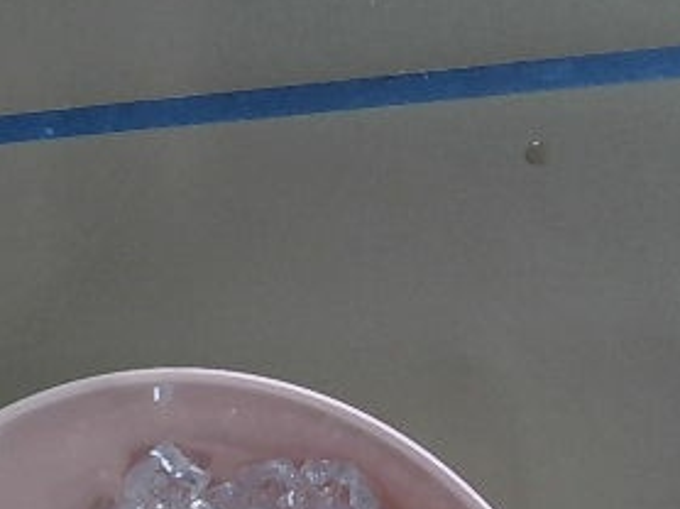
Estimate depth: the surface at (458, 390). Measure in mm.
It's about 360 millimetres away.
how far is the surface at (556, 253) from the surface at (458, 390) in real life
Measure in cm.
It comes to 5.3 centimetres.
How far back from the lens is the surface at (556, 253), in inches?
Depth: 14.3 inches.
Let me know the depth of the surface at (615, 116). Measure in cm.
36.9 centimetres, roughly.
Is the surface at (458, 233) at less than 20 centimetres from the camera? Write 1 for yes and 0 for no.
0
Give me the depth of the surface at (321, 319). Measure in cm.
Roughly 36.7 centimetres from the viewpoint.
